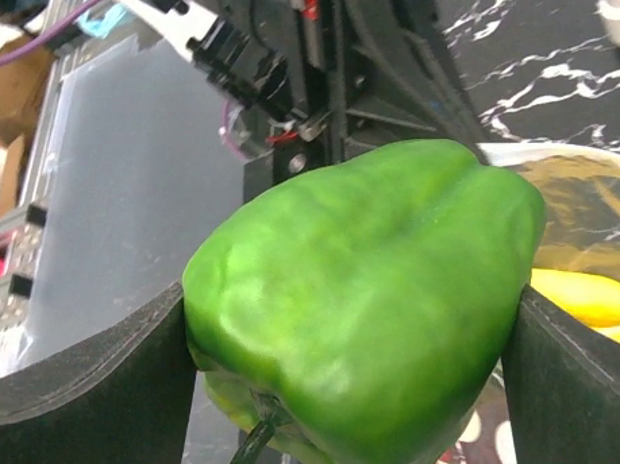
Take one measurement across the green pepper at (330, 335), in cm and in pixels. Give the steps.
Physical size ≈ 7.1 cm
Edges: (202, 370), (524, 284)
Apparent size = √((524 − 202)² + (370 − 284)²) = 333 px
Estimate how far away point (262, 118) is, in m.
0.670
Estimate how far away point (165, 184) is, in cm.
72.4
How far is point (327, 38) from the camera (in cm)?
26.1
